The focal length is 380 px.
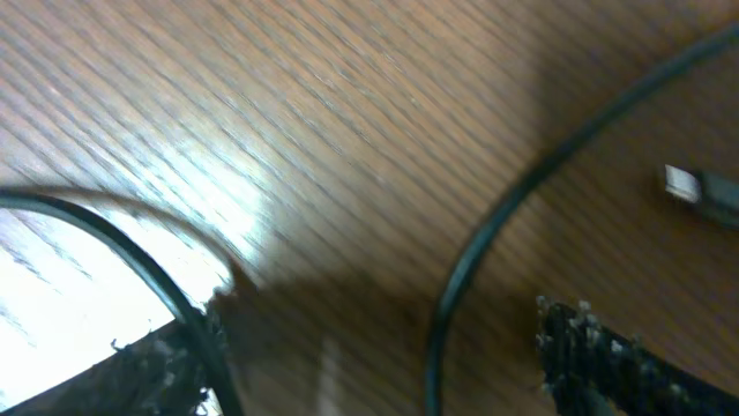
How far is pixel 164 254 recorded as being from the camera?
0.096 m

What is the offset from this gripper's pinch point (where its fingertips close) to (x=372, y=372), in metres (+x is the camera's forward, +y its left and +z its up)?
(0.003, -0.002, -0.009)

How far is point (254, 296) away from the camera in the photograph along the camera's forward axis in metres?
0.097

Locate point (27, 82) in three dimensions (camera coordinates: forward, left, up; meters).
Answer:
(0.093, 0.085, 0.031)

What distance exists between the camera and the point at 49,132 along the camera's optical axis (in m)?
0.094

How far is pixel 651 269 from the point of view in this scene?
9.7cm

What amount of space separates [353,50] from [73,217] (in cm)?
8.3

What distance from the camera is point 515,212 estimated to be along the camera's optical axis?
9.6 cm

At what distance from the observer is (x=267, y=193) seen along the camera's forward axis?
9.5 centimetres

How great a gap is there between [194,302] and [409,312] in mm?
56

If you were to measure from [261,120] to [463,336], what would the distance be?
7.6cm

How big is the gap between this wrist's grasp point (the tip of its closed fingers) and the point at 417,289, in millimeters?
19

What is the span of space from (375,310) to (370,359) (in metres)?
0.013

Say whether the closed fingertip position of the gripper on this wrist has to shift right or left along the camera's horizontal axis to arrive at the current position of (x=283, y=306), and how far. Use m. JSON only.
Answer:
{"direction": "left", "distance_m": 0.021}

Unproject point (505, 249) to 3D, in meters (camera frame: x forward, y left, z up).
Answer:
(0.096, -0.036, -0.011)

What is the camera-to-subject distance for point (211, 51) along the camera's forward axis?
9.3 cm

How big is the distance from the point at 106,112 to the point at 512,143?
0.337 feet

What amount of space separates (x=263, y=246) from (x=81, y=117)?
0.056m

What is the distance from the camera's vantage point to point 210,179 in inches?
3.73

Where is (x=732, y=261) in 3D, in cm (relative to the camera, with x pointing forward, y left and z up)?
(9.7, -9.5, -1.4)

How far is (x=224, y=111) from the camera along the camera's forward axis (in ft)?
0.308
